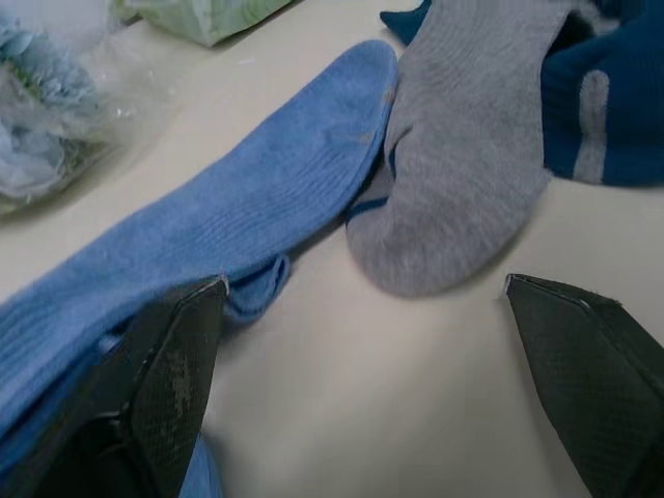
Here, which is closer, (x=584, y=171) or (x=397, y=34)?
(x=584, y=171)

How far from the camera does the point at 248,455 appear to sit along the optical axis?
10.5 centimetres

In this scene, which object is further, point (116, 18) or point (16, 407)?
point (116, 18)

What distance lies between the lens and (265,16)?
30.7 centimetres

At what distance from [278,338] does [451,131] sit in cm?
8.4

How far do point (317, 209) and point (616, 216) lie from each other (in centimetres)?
9.0

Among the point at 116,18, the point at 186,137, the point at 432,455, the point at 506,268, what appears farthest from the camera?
the point at 116,18

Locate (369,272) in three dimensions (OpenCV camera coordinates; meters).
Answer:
(0.012, 0.008, 0.127)

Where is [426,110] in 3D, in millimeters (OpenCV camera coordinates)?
(33, -46, 140)

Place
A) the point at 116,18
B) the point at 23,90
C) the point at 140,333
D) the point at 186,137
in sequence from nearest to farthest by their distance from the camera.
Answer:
1. the point at 140,333
2. the point at 23,90
3. the point at 186,137
4. the point at 116,18

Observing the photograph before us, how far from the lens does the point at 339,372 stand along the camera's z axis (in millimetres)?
112

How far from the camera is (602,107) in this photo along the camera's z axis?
11.8 centimetres

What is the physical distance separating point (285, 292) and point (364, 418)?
0.051 meters

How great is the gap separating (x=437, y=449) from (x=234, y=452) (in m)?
0.052

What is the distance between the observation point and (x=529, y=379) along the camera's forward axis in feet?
0.311

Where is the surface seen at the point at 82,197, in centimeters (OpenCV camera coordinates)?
(-14.2, -2.7, 23.3)

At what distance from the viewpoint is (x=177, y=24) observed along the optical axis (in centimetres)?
34.0

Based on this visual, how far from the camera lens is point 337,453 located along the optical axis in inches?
3.89

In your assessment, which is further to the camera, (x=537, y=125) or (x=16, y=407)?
(x=537, y=125)

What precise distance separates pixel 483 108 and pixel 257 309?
9.8cm

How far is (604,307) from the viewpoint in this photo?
7.1cm

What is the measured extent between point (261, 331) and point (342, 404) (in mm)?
37

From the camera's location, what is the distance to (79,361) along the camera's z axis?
10.7cm
